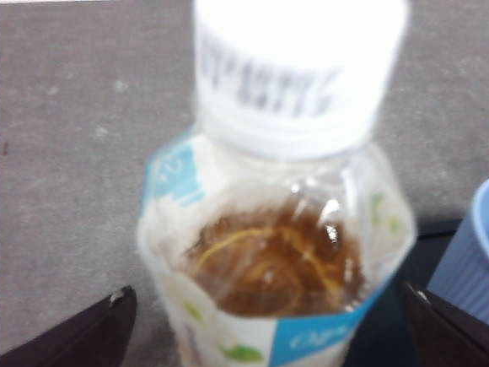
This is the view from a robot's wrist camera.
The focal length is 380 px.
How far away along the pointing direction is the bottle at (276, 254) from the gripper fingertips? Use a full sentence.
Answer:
Moving straight along its axis, the tool tip reaches the level of the bottle at (276, 254) after 0.9 in.
